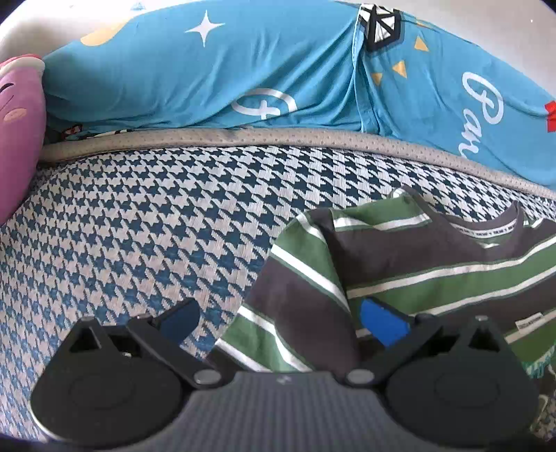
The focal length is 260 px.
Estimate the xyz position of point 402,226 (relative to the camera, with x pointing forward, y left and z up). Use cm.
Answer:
(19.5, -9.7, 1.0)

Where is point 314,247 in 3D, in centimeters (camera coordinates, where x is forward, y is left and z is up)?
(17.6, -2.1, -0.5)

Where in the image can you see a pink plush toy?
(17, 122)

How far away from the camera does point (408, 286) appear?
0.18m

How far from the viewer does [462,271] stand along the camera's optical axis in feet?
0.61

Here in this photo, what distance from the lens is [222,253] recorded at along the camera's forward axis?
20.0cm

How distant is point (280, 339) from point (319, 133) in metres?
0.22

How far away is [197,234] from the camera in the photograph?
0.688ft

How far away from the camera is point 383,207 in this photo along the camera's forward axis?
0.20 m

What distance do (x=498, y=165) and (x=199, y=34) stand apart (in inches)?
17.24

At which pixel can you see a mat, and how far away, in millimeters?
[139, 226], 213 millimeters

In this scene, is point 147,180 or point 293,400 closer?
point 293,400

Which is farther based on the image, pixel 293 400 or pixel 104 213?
pixel 104 213

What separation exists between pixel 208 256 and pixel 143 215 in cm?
8.5

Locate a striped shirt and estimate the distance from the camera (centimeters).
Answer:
[417,264], 18.8 centimeters

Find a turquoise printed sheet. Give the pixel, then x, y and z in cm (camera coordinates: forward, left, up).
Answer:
(209, 70), at (24.8, 8.8, 19.9)

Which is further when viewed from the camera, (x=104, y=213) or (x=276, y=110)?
(x=276, y=110)

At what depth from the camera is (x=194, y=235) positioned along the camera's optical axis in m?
0.21

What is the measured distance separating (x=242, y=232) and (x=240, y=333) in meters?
0.08

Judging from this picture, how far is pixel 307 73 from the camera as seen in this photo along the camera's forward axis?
24.5 cm

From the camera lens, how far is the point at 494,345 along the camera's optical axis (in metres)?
0.07
